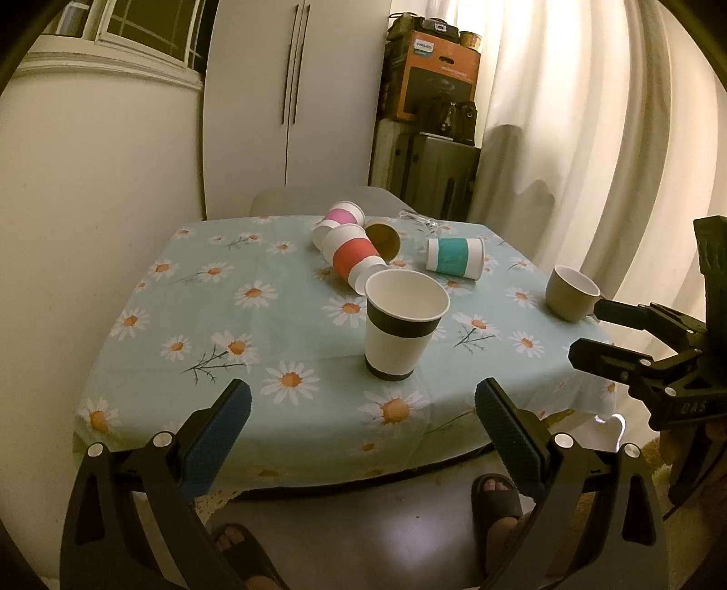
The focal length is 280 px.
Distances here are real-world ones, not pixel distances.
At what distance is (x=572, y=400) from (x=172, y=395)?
0.602m

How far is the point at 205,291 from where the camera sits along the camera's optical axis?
1.145ft

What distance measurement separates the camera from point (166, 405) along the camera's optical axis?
20.4 cm

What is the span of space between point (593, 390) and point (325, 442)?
1.612 feet

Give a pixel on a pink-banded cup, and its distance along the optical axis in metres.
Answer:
(341,216), 0.464 metres

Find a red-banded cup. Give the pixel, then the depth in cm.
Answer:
(355, 261), 36.1 cm

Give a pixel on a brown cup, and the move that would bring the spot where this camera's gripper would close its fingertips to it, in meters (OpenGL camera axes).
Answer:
[384, 236], offset (0.032, 0.145, -0.314)

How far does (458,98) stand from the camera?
1.110 m

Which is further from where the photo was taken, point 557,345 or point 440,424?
point 557,345

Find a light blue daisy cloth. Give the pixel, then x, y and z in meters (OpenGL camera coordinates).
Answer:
(227,309), at (-0.173, -0.006, -0.326)

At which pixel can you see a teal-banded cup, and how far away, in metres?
[455, 258], 0.425 metres

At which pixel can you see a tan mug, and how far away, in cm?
[570,293], 36.2 cm

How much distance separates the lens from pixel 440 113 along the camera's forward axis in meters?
1.041

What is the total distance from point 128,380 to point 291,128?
1516 millimetres

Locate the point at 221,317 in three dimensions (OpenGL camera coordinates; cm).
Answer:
(-17.6, -1.5, -31.3)

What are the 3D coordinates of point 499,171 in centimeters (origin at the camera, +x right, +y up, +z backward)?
(60.0, 59.8, -105.5)

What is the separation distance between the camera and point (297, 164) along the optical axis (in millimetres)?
1432

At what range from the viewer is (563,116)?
70.3 centimetres

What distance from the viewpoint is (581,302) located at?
355mm

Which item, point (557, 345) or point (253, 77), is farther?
point (253, 77)

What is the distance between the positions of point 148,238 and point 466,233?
1.082 metres

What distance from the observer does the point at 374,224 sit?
1.415 ft

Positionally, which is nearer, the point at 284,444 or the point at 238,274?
the point at 284,444
